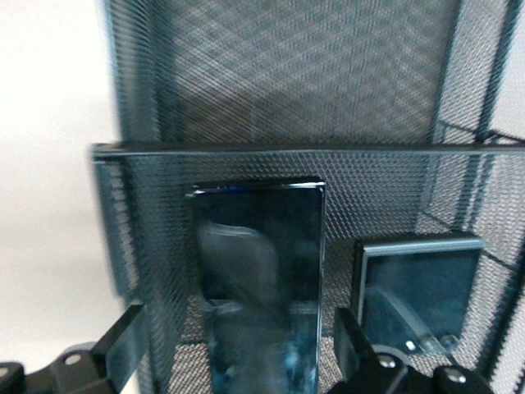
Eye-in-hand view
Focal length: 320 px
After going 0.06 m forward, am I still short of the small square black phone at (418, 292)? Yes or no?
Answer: no
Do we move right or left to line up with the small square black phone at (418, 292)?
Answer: right
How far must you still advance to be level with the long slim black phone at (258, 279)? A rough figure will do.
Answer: 3 cm
